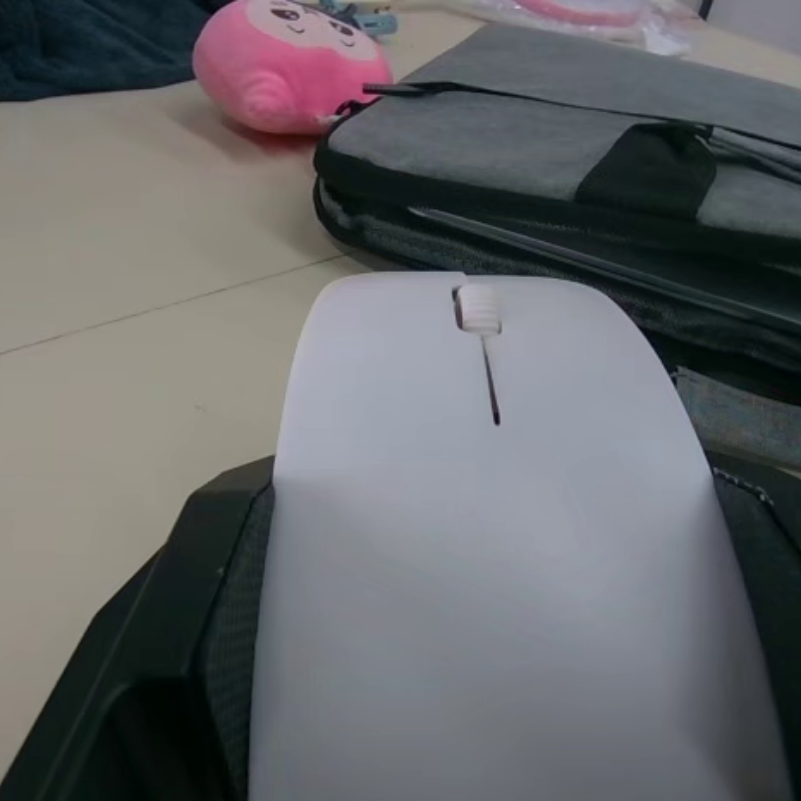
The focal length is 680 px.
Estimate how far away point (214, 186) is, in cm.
29.6
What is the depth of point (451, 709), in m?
0.068
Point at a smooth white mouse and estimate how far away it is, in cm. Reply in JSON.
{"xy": [507, 636], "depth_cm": 7.2}
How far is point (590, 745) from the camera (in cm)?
6.7
